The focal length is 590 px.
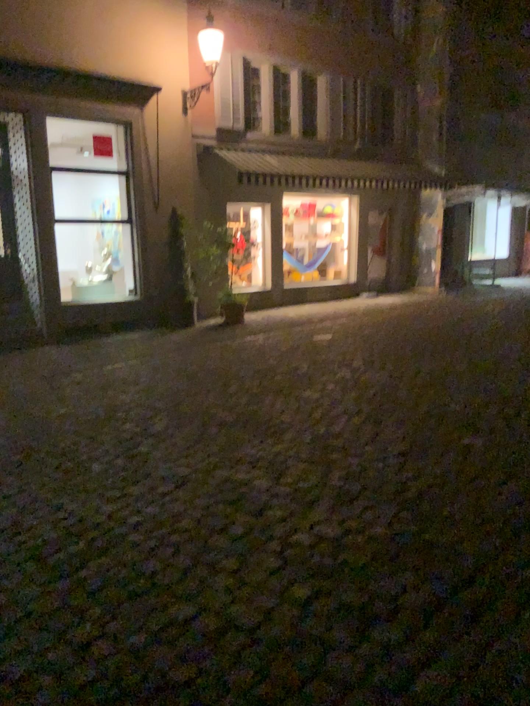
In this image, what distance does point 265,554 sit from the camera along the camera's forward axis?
2.89 meters

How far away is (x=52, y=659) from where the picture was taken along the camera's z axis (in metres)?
2.21

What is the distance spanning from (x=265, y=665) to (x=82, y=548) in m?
1.36

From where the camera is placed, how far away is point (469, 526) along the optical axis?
2.99 meters

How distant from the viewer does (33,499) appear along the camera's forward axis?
3.78 m

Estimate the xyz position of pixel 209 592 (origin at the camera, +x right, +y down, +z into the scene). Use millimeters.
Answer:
(-240, 1100, 2596)

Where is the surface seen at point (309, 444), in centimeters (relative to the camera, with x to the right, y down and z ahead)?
(35, 75, 447)

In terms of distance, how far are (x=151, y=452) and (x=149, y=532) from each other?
130 cm

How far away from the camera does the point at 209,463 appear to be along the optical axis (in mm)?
4176

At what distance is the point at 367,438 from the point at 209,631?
2.41m

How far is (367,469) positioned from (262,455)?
81cm

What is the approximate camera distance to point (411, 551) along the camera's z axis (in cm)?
281

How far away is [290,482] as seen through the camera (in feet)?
12.3

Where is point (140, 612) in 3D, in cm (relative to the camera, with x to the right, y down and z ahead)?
(-52, 114, 249)

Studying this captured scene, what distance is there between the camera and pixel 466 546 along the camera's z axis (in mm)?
2781

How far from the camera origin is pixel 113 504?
360cm
